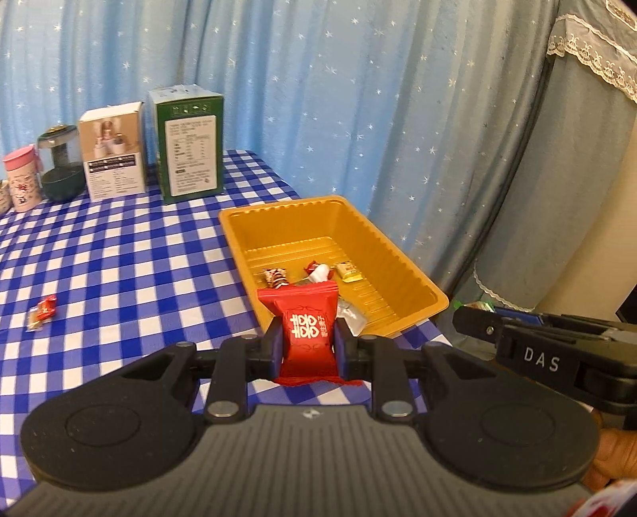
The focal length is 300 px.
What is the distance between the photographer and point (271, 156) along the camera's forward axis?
35.15 inches

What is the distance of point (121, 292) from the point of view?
1.138 feet

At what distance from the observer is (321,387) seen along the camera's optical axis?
0.955 feet

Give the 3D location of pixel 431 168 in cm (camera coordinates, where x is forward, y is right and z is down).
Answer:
(96.5, 43.0, -29.4)

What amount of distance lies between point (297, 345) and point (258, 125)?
0.825 metres

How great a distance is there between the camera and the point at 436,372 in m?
0.076

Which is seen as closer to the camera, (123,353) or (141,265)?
(123,353)

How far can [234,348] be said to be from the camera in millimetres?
90

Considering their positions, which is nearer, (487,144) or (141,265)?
(141,265)

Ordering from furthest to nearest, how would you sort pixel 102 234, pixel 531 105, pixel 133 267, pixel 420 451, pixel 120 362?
pixel 531 105
pixel 102 234
pixel 133 267
pixel 120 362
pixel 420 451

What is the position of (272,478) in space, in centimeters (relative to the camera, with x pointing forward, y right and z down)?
(4.1, -0.6, 4.0)

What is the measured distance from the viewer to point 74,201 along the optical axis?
50.1 cm

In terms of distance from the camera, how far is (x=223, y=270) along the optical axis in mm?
413

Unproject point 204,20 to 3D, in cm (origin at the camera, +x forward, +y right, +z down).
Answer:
(57.6, -28.2, -61.4)

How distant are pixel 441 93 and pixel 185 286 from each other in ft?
3.040

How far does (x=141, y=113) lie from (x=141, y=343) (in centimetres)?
44.8

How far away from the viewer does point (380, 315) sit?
382 millimetres

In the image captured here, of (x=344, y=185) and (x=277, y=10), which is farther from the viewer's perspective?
(x=344, y=185)

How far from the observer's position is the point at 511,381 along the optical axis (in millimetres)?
61

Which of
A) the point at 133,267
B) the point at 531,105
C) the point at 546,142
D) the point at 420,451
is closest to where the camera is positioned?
the point at 420,451

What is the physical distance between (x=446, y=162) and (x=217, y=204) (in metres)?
0.813

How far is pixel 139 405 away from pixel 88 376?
0.976ft

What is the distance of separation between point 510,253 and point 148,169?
3.977ft
